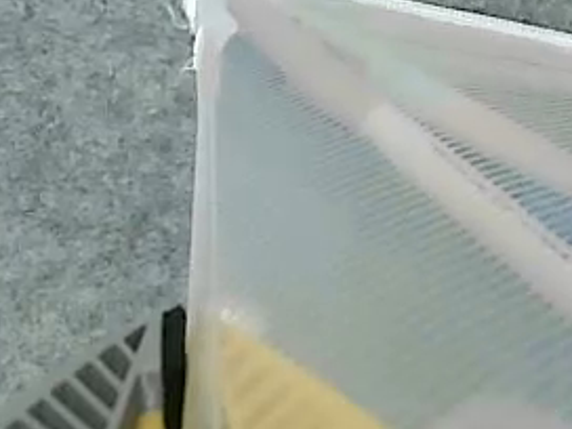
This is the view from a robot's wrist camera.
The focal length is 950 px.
(1) What's the range from the camera to the point at (282, 223)? A rough figure will do.
Solution: 18 cm
(2) So how far is the point at (322, 87) from the point at (362, 55)? A rough figure will do.
Solution: 1 cm
(3) Could you figure out which of the point at (87, 339) and the point at (263, 133) is farther away?
Solution: The point at (87, 339)
(4) Depth check: is the point at (108, 181) in front of the point at (455, 169) from the camera's point of view? Return a boolean.
Solution: False
(5) distance camera the point at (322, 87)
A rough figure will do.
Solution: 19 cm
(6) Give me the range from the camera to the point at (362, 55). A rough figure will do.
Solution: 19 cm
(7) For the log: distance between the point at (108, 181) and the point at (282, 223)? A rough figure will do.
Solution: 8 cm
